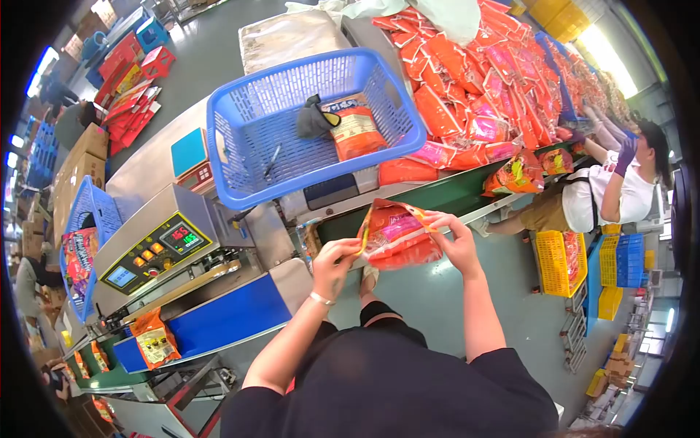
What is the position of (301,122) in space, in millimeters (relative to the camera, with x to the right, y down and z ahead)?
(-158, -334, 696)

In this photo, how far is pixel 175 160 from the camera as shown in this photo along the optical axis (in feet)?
1.953

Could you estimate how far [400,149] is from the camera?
55.0cm

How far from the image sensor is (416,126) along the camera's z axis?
21.71 inches

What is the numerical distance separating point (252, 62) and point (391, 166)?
2.591 ft

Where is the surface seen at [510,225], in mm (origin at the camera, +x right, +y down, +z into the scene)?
(1151, 29, 1286)

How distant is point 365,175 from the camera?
2.430 feet

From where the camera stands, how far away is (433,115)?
0.642m

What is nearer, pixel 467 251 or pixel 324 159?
pixel 467 251

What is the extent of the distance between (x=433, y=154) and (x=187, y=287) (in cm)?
80.6

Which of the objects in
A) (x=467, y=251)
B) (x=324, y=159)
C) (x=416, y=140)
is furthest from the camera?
(x=324, y=159)

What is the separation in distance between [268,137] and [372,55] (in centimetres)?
45.9

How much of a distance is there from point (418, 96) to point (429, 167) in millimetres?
251

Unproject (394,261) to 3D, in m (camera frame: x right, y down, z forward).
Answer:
(0.101, 0.087, 0.480)

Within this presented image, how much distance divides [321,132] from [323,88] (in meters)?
0.186

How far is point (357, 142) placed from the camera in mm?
673

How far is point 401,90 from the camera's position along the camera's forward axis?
56.4cm

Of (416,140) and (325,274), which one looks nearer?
(325,274)

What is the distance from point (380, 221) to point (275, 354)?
1.141 feet

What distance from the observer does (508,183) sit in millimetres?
597

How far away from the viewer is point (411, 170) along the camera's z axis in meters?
0.696

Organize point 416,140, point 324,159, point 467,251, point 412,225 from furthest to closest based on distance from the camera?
1. point 324,159
2. point 416,140
3. point 412,225
4. point 467,251
